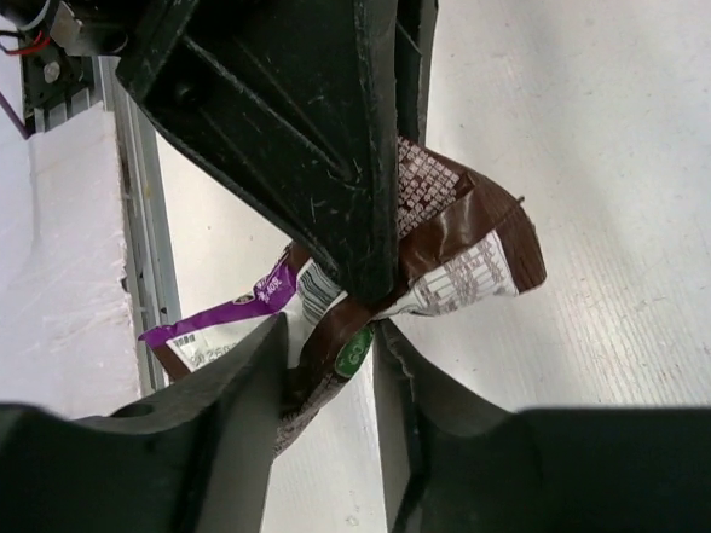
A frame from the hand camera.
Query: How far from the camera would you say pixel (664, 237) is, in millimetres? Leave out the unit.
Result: 234
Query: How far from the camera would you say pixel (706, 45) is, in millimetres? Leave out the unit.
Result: 240
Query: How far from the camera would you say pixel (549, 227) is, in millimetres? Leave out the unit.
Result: 255
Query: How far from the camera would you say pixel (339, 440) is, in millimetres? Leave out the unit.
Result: 280
